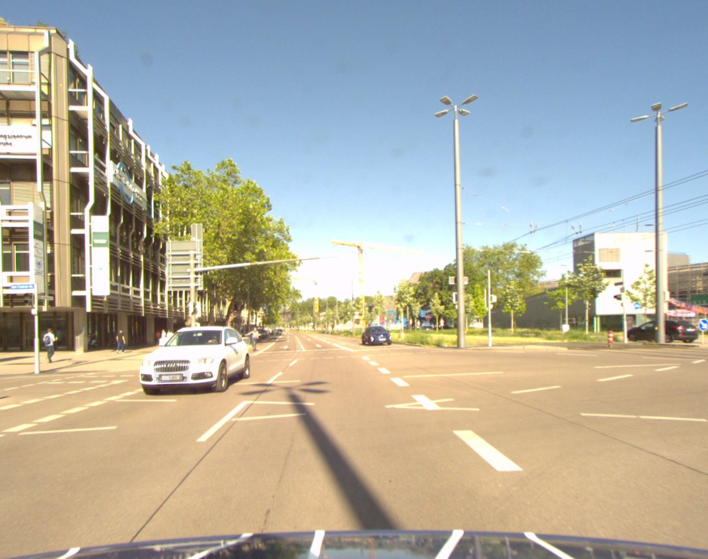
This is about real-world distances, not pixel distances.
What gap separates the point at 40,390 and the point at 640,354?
22.1m

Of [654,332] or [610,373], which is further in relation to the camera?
[654,332]

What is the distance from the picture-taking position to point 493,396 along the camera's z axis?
8.75m

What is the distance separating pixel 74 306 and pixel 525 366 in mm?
26496

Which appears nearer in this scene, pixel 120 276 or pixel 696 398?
pixel 696 398

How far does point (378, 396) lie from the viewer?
8787 mm

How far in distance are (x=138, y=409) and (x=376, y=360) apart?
11145mm

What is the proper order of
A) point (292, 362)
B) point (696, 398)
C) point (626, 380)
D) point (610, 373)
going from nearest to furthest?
1. point (696, 398)
2. point (626, 380)
3. point (610, 373)
4. point (292, 362)

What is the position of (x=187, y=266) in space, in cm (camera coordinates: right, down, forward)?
(-948, -68, 2266)

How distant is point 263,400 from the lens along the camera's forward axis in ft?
28.6

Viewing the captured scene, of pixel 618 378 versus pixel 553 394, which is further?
pixel 618 378

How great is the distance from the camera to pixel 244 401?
8.68 m

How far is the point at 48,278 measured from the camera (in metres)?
23.8

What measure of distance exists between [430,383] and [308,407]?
155 inches

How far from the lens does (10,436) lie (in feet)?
19.3

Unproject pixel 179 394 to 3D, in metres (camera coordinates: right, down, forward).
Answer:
(-4.44, 2.91, 9.71)

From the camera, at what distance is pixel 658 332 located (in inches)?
1051

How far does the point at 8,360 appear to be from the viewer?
2149cm

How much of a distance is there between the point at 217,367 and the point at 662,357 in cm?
1597

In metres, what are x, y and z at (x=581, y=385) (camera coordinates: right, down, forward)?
(5.42, 2.59, 10.11)

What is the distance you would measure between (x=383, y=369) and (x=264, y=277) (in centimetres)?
3503

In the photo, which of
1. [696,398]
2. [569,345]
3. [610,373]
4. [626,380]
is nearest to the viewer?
[696,398]

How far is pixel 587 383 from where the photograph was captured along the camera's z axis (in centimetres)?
1014
